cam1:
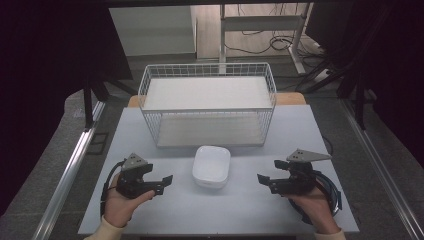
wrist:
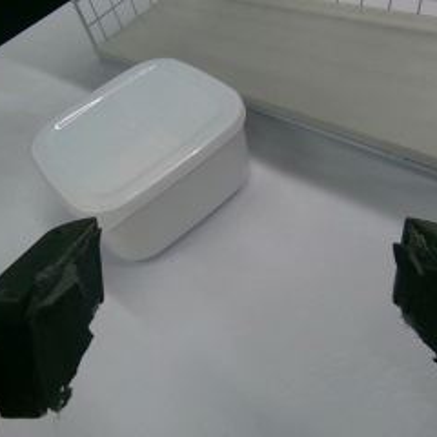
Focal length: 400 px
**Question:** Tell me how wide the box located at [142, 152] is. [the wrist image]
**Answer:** ~12.2 cm

